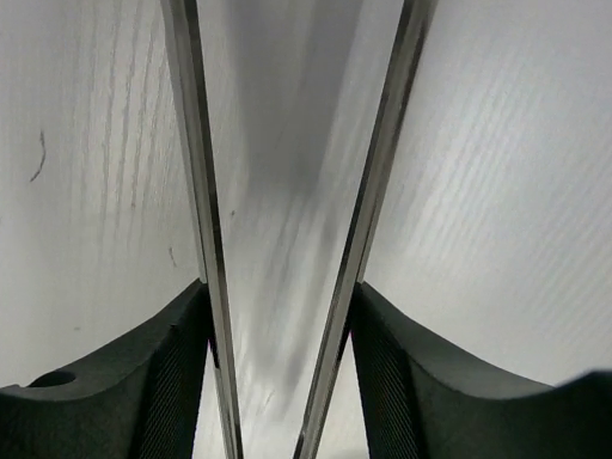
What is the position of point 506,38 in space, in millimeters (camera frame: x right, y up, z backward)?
(55, 53, -130)

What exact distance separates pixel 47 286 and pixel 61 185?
0.044 metres

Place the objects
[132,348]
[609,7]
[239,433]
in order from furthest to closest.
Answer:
[239,433], [609,7], [132,348]

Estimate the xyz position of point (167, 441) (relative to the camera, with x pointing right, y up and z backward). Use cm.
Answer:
(-2.6, -4.0, -8.7)

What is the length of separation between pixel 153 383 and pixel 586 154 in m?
0.142

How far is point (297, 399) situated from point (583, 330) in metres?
0.119

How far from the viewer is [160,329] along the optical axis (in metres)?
0.099

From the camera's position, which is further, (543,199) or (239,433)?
(239,433)

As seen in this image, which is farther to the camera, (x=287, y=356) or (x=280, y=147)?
(x=287, y=356)

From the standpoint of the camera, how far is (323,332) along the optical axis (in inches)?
7.25

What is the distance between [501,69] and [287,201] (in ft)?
0.243

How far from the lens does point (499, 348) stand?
0.190 m

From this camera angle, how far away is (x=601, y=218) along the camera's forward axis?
0.524ft

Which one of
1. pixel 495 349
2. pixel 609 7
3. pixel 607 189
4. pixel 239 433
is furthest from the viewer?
pixel 239 433

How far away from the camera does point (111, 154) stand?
145 mm

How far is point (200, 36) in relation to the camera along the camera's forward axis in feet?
0.420

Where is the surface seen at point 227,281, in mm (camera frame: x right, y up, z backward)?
(-29, -19, -171)

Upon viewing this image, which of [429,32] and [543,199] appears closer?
[429,32]

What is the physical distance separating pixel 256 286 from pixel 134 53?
0.087 metres

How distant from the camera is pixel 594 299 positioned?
0.583 feet

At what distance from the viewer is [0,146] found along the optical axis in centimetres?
14.3

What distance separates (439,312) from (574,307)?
5.1 centimetres

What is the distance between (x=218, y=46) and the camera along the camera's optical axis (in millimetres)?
130
